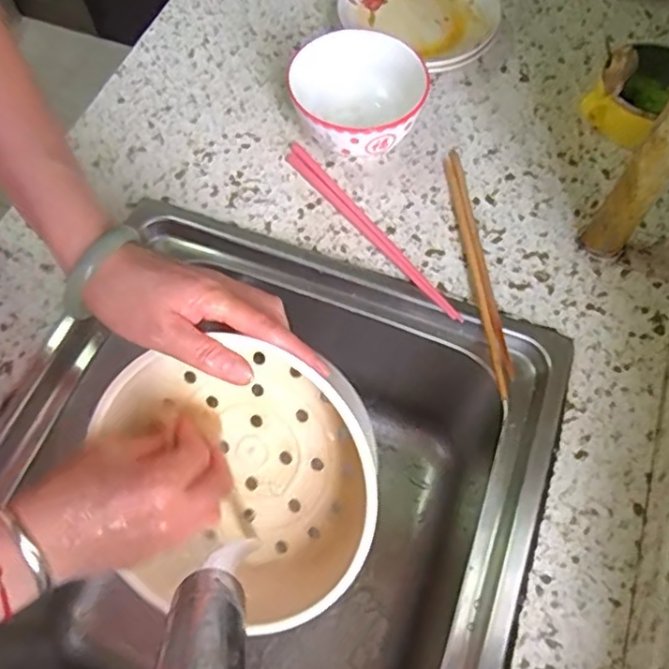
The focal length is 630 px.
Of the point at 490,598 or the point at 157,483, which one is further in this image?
the point at 490,598

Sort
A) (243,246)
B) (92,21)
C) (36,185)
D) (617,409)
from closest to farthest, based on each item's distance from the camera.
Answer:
(36,185) → (617,409) → (243,246) → (92,21)

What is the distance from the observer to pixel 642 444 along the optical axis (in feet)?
1.585

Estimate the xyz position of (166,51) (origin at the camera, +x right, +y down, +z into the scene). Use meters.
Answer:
(-0.180, -0.304, 0.657)

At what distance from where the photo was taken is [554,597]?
1.443 feet

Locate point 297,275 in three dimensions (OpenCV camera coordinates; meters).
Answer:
(-0.032, -0.052, 0.548)

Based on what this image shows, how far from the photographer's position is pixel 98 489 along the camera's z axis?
0.371 metres

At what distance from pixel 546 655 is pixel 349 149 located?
413 mm

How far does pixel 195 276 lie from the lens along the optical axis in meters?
0.383

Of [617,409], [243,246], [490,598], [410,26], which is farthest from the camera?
[410,26]

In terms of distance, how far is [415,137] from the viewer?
0.606m

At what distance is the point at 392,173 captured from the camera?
0.590 m

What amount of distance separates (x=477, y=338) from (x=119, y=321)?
28.8cm

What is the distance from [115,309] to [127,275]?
0.071 feet

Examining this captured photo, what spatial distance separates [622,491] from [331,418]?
0.725 ft

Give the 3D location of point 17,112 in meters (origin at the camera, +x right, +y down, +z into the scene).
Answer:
(-0.194, -0.136, 0.377)

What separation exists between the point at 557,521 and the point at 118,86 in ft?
1.885

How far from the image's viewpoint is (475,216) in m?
0.571

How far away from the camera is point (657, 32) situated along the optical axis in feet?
2.207

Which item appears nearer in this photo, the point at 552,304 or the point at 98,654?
the point at 552,304

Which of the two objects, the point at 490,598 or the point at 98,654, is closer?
the point at 490,598

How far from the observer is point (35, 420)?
491 millimetres

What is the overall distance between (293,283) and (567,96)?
1.133ft
